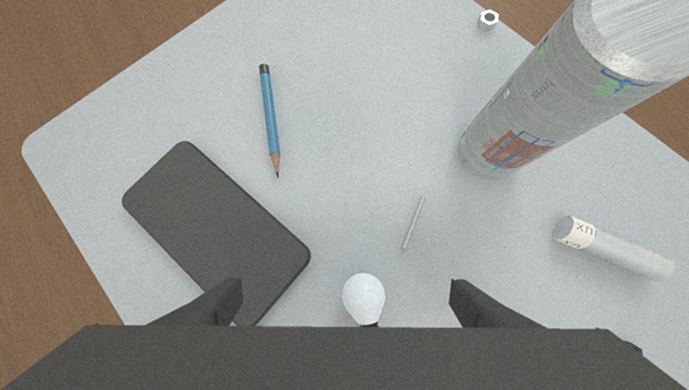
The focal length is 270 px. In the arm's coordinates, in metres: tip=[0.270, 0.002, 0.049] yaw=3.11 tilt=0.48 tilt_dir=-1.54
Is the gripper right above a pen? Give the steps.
Pen: at (270, 116)
Where the gripper would land: (348, 281)
Error right in the image ≈ -0.071 m
Error up in the image ≈ 0.140 m
Image right, in the arm's axes = (cos(yaw), sin(yaw)) = (cos(3.11), sin(3.11)) = (-1.000, 0.032)
Image up, in the arm's axes = (-sin(yaw), cos(yaw)) = (-0.032, -1.000)
Move = error right × image right + error up × image up = -0.071 × (-1.000, 0.032) + 0.140 × (-0.032, -1.000) = (0.067, -0.142) m
Goal = tip + move = (0.270, 0.002) + (0.067, -0.142) = (0.337, -0.140) m
Distance to move = √(0.067² + (-0.142)²) = 0.157 m
Lined up (within 0.02 m)? 0.157 ≥ 0.02, so no
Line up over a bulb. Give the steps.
Bulb: at (364, 299)
Where the gripper would land: (348, 281)
Error right in the image ≈ 0.010 m
Error up in the image ≈ -0.011 m
Image right, in the arm's axes = (cos(yaw), sin(yaw)) = (cos(3.11), sin(3.11)) = (-1.000, 0.032)
Image up, in the arm's axes = (-sin(yaw), cos(yaw)) = (-0.032, -1.000)
Move = error right × image right + error up × image up = 0.010 × (-1.000, 0.032) + (-0.011) × (-0.032, -1.000) = (-0.010, 0.011) m
Goal = tip + move = (0.270, 0.002) + (-0.010, 0.011) = (0.260, 0.013) m
Distance to move = √((-0.010)² + 0.011²) = 0.015 m
Lined up already (within 0.02 m)? 0.015 < 0.02, so yes
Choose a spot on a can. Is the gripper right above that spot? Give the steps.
Can: at (578, 80)
Where the gripper would land: (348, 281)
Error right in the image ≈ 0.100 m
Error up in the image ≈ 0.090 m
Image right, in the arm's axes = (cos(yaw), sin(yaw)) = (cos(3.11), sin(3.11)) = (-1.000, 0.032)
Image up, in the arm's axes = (-sin(yaw), cos(yaw)) = (-0.032, -1.000)
Move = error right × image right + error up × image up = 0.100 × (-1.000, 0.032) + 0.090 × (-0.032, -1.000) = (-0.103, -0.087) m
Goal = tip + move = (0.270, 0.002) + (-0.103, -0.087) = (0.167, -0.085) m
Distance to move = √((-0.103)² + (-0.087)²) = 0.135 m
Lined up (within 0.02 m)? 0.135 ≥ 0.02, so no
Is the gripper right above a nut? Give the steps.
Nut: at (490, 22)
Where the gripper would land: (348, 281)
Error right in the image ≈ 0.135 m
Error up in the image ≈ 0.238 m
Image right, in the arm's axes = (cos(yaw), sin(yaw)) = (cos(3.11), sin(3.11)) = (-1.000, 0.032)
Image up, in the arm's axes = (-sin(yaw), cos(yaw)) = (-0.032, -1.000)
Move = error right × image right + error up × image up = 0.135 × (-1.000, 0.032) + 0.238 × (-0.032, -1.000) = (-0.143, -0.234) m
Goal = tip + move = (0.270, 0.002) + (-0.143, -0.234) = (0.127, -0.232) m
Distance to move = √((-0.143)² + (-0.234)²) = 0.274 m
Lined up (within 0.02 m)? 0.274 ≥ 0.02, so no
